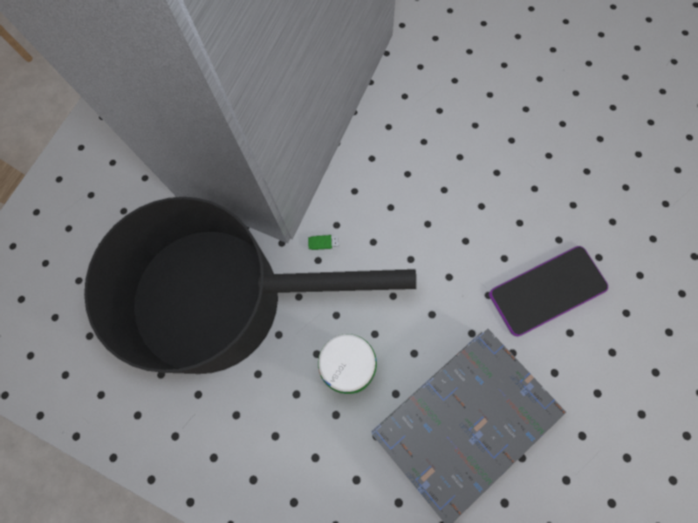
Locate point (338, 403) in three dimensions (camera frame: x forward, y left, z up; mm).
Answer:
(618, 13, -178)

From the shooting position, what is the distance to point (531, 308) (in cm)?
63.4

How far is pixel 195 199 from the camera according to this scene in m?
0.571

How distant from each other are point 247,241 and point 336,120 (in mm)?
198

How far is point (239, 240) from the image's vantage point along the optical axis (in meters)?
0.674

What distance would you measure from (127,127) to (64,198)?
0.283 m

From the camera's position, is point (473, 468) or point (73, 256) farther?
point (73, 256)

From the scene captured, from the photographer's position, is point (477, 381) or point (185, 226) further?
point (185, 226)

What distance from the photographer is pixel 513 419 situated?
574mm

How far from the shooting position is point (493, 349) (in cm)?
59.6

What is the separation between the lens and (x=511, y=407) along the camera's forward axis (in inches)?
22.74

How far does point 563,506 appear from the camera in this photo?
1.905 feet

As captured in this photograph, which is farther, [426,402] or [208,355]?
[208,355]

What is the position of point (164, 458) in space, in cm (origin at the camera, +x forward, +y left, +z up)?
(60.7, 22.7, -24.2)

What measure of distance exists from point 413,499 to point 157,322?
389 millimetres

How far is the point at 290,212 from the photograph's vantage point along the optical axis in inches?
24.13

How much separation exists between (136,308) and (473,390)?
44.3cm
